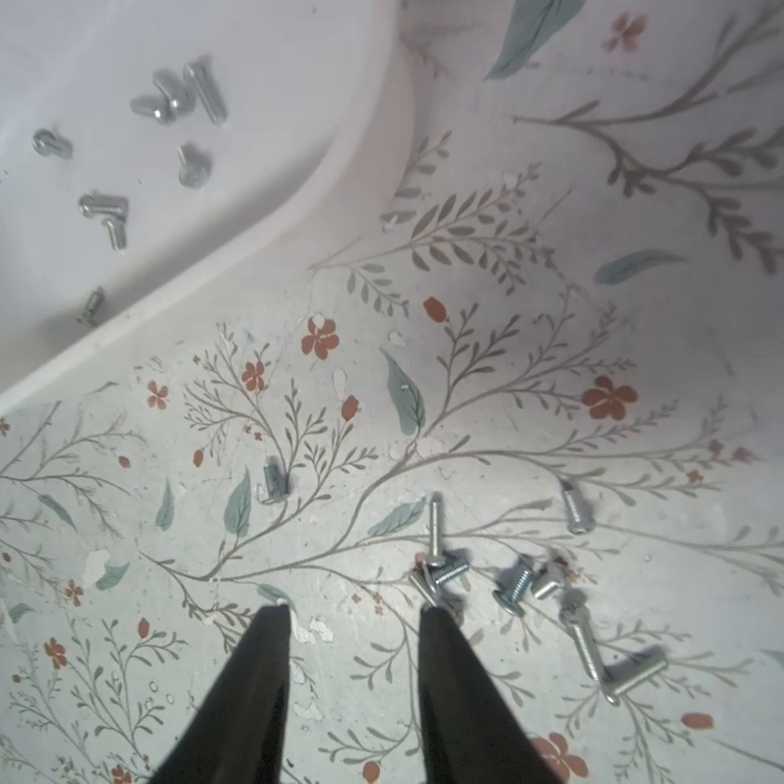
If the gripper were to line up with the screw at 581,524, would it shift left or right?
right
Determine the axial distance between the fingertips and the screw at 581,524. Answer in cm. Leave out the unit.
4.8
